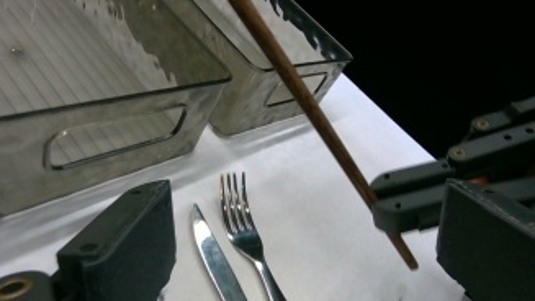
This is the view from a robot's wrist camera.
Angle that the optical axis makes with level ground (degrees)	38 deg
